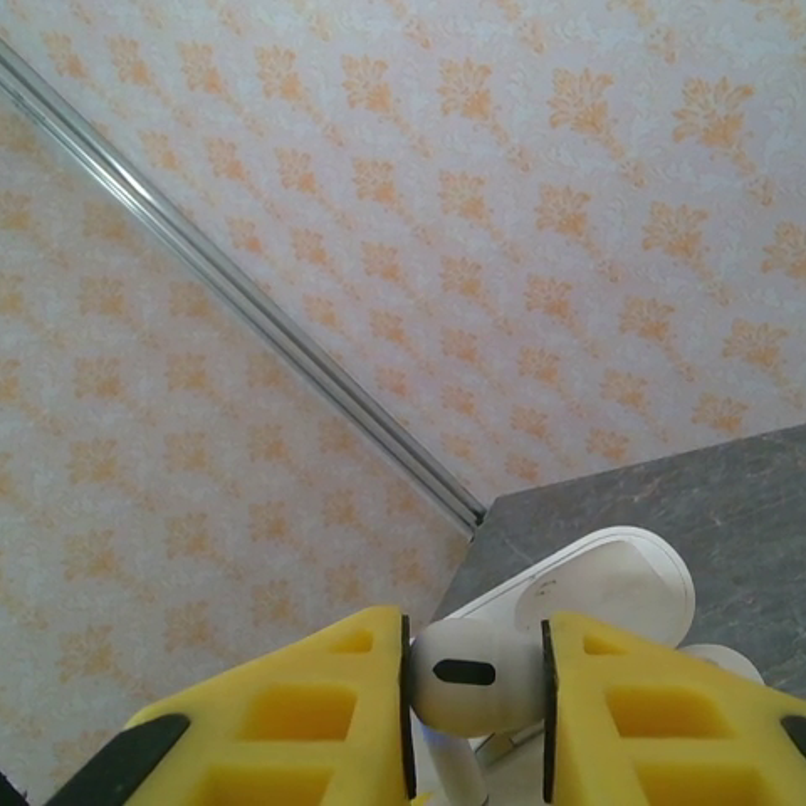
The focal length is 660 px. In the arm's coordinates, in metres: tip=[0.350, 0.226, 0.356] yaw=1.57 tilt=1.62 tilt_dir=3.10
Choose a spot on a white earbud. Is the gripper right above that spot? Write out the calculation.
White earbud: at (452, 674)
Going straight down, the gripper lands at: (486, 644)
Offset right in the picture ≈ -0.001 m
Offset up in the picture ≈ -0.010 m
Picture right, in the arm's axes = (cos(yaw), sin(yaw)) = (cos(1.57), sin(1.57)) = (0.001, 1.000)
Picture up, in the arm's axes = (-sin(yaw), cos(yaw)) = (-1.000, 0.001)
Move = offset right · picture right + offset up · picture up = -0.001 · (0.001, 1.000) + (-0.010) · (-1.000, 0.001) = (0.010, -0.001) m
Target = tip + move = (0.350, 0.226) + (0.010, -0.001) = (0.360, 0.225) m
Distance to move = √(0.010² + (-0.001)²) = 0.010 m
Lined up (within 0.02 m)? 0.010 < 0.02, so yes
